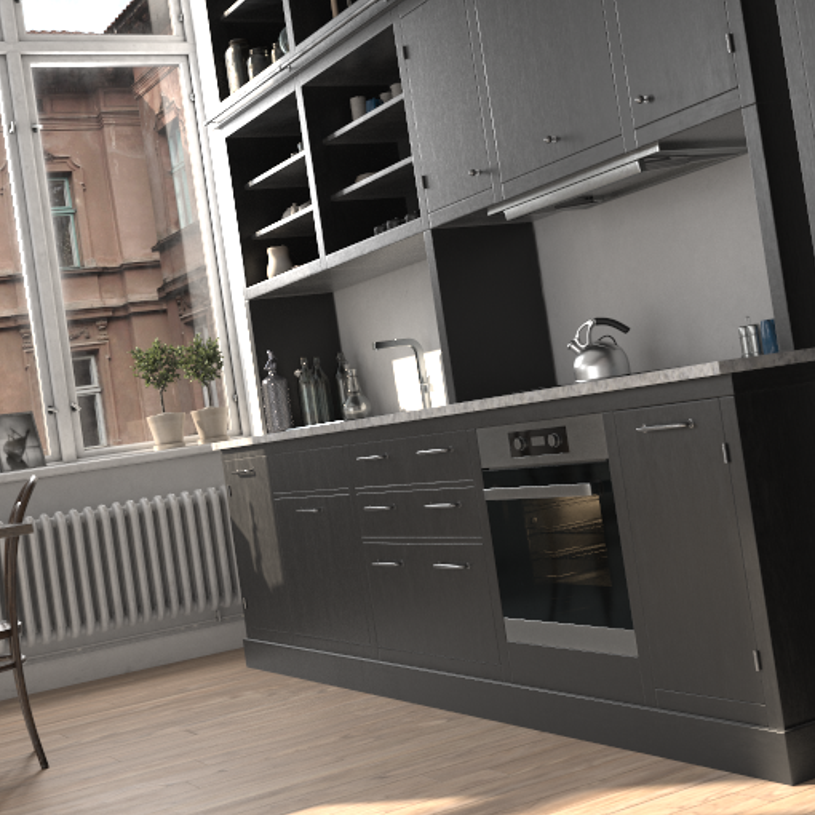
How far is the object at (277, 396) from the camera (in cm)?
596.2
